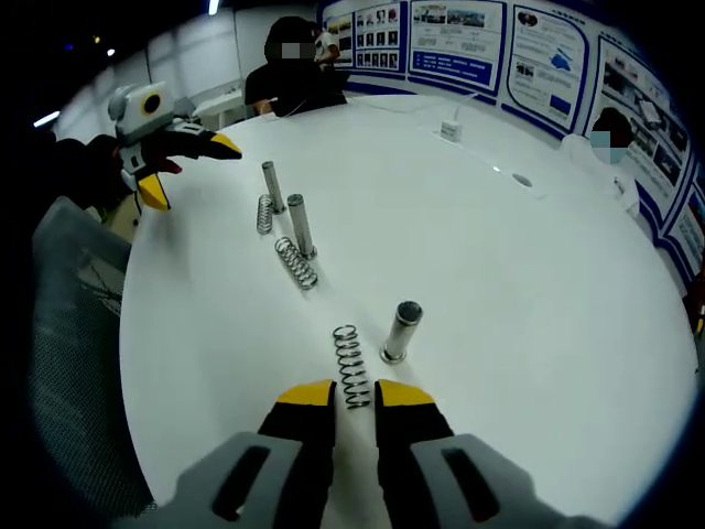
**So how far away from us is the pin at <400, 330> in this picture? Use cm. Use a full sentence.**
Measured from the camera, the pin at <400, 330> is 10.2 centimetres away.

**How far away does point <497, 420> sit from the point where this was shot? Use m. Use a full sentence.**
Point <497, 420> appears at a camera distance of 0.107 metres.

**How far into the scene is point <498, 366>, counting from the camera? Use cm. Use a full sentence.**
From the viewpoint of this photo, point <498, 366> is 13.0 centimetres away.

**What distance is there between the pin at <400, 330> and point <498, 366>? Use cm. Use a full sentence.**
Going straight from the pin at <400, 330> to point <498, 366> covers 9.2 centimetres.

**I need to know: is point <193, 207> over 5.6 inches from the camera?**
yes

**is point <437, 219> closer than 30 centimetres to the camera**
yes

